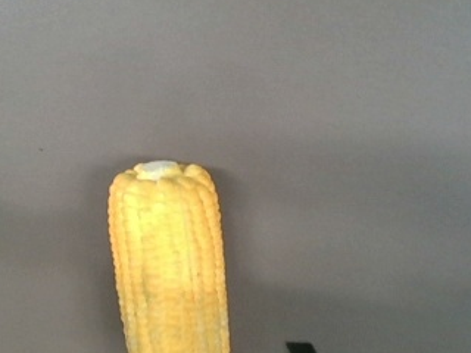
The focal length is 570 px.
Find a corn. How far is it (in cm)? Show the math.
Position in the image: (165, 237)
Edge pixels: (123, 325), (228, 315)
Apparent size = √((228 − 123)² + (325 − 315)²) = 105 px
Real size ≈ 4.8 cm
Distance from the camera = focal length × real size / apparent size = 570 × 4.8 / 105 = 26.1 cm
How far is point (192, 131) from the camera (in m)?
0.282
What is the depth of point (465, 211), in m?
0.277
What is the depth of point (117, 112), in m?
0.283
